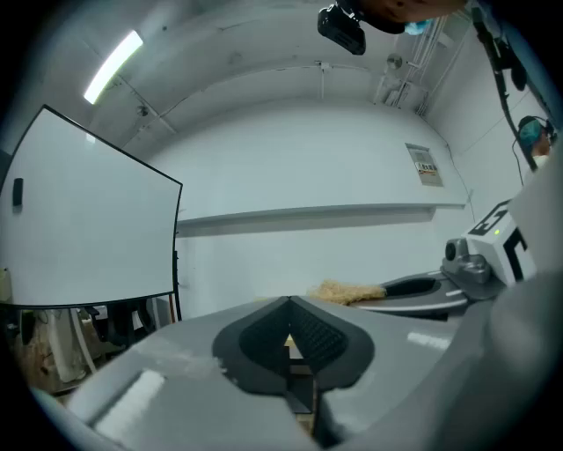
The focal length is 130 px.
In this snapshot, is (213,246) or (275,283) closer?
(275,283)

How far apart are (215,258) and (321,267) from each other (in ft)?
3.243

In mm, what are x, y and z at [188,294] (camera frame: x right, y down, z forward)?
(-1019, 739, 1169)

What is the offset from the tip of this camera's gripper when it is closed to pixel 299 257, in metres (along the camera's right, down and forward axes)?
(0.131, 0.205, 0.968)

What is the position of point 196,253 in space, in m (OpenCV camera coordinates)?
(-0.903, 0.280, 1.237)

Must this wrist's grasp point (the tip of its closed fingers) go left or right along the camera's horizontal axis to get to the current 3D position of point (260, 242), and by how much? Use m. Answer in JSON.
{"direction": "left", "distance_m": 0.201}

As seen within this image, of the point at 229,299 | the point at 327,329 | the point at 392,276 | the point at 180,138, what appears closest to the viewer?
the point at 327,329

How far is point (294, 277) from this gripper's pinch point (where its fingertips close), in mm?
1018

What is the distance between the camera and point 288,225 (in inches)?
44.86

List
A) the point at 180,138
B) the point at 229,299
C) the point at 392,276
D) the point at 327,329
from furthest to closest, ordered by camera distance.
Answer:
1. the point at 180,138
2. the point at 229,299
3. the point at 392,276
4. the point at 327,329

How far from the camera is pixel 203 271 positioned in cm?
118.8

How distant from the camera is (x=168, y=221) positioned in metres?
0.807

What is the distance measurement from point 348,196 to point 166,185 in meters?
1.401

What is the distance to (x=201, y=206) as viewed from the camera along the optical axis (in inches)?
45.54

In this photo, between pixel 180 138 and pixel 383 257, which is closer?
pixel 383 257

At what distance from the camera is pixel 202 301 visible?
1.133 m

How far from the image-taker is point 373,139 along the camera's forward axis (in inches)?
40.12

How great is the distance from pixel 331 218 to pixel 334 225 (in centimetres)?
7.4

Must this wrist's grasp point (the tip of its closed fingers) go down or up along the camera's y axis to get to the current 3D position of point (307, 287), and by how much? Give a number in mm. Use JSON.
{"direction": "down", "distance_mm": 447}

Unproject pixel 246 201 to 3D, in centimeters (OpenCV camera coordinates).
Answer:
(-30.3, -21.3, 108.3)

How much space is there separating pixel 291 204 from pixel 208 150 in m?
1.230

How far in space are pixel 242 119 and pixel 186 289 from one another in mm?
2086

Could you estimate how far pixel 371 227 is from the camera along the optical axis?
1023 mm

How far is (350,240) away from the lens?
1.037 metres

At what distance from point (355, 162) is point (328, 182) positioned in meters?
0.336

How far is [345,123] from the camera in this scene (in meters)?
1.099
